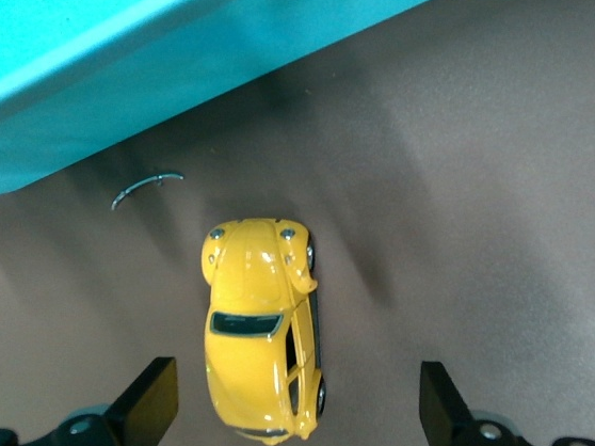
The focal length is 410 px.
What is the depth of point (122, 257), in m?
0.207
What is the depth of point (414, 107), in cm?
16.7
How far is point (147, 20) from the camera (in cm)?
8.3
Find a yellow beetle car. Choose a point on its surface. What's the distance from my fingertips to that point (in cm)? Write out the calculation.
Where the fingertips would meet: at (299, 383), depth ~ 16.4 cm
Yellow beetle car: at (261, 328), depth ~ 16.7 cm
Ahead = object depth - fingertip depth = 16.7 - 16.4 = 0.3 cm
Right of the fingertips ~ -1.5 cm
Down from the fingertips ~ -2.2 cm
Straight-line distance = sqrt(ahead**2 + right**2 + down**2) = sqrt(0.3**2 + (-1.5)**2 + (-2.2)**2) = 2.7 cm
